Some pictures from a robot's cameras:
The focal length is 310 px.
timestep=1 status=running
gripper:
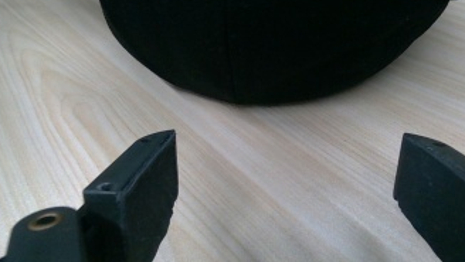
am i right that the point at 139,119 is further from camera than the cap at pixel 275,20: yep
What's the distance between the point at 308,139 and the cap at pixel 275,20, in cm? around 6.0 centimeters
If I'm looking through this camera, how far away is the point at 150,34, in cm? around 14.0 centimeters
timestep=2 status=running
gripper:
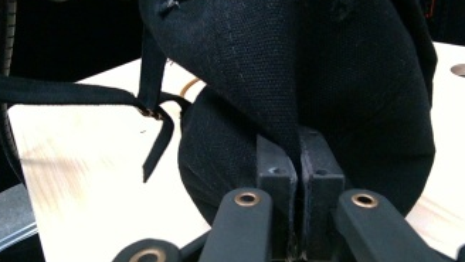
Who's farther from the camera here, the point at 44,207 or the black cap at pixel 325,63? the point at 44,207
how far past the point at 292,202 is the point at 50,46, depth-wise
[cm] around 102.6 centimeters
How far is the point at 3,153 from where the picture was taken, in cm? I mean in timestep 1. around 18.1 centimeters
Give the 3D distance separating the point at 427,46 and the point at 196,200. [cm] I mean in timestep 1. around 15.6 centimeters
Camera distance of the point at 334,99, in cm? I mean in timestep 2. around 11.2 centimeters
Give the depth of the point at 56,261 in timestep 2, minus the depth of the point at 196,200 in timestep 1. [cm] 13.3 centimeters
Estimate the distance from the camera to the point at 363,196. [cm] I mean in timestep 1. around 12.4 centimeters
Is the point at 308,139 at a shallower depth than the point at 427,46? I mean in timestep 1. yep
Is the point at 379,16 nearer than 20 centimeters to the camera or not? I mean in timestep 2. yep
